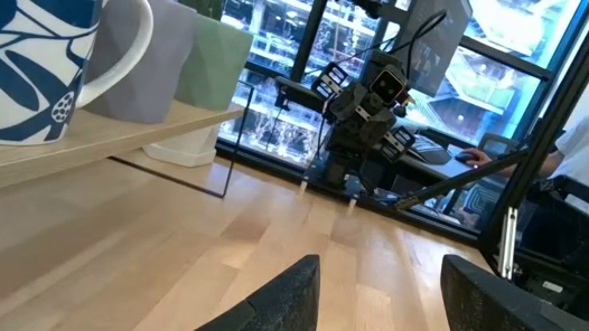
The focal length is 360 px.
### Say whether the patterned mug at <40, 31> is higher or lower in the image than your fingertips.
Higher.

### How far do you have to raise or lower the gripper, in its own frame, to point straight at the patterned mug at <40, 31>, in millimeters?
75 up

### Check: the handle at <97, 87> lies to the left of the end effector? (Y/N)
Y.

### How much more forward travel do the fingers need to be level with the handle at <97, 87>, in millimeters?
139

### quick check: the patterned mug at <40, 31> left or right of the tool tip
left

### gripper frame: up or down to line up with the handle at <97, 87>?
up

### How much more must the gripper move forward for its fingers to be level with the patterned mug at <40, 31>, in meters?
0.091

